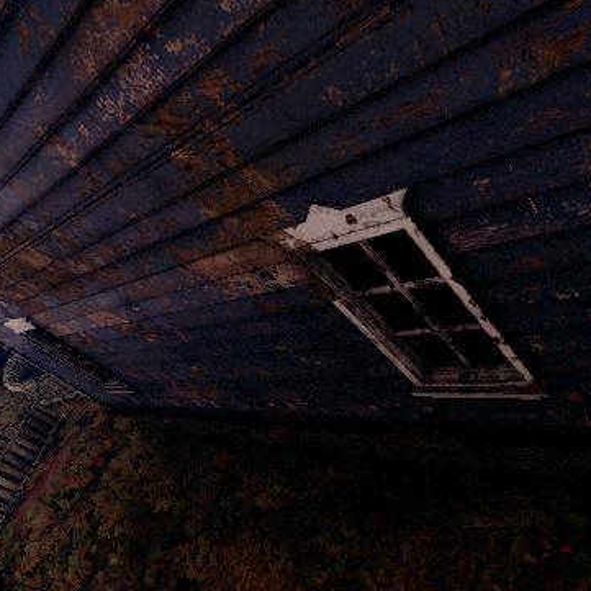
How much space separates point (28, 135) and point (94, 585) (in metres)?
7.56

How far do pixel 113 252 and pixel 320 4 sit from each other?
289 cm

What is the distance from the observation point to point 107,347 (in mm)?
6592

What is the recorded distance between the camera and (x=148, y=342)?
5.75 m

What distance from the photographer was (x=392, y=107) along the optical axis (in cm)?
200

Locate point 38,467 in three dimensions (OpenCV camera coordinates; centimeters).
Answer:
(-598, 413, 1340)

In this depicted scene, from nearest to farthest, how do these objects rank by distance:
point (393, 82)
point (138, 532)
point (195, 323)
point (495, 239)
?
point (393, 82)
point (495, 239)
point (195, 323)
point (138, 532)

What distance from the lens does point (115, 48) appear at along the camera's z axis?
8.07ft

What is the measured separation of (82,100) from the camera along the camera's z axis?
9.45ft

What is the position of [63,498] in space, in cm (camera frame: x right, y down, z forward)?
(-456, 411, 1121)

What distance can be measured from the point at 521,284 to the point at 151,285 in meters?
3.02

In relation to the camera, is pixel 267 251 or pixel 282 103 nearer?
pixel 282 103

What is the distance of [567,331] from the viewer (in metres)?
2.54

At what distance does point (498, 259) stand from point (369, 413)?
2621 mm

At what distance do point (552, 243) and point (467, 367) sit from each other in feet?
4.70

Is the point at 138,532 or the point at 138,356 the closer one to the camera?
the point at 138,356

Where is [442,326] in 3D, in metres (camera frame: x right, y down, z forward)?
(0.92, 0.20, 3.13)

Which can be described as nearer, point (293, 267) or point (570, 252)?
point (570, 252)

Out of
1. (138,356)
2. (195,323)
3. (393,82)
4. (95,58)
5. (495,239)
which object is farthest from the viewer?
(138,356)

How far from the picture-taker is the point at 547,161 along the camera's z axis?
1844mm

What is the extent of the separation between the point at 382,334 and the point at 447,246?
110 cm

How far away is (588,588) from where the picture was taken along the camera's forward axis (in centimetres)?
361

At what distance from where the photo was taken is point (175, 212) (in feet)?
11.0
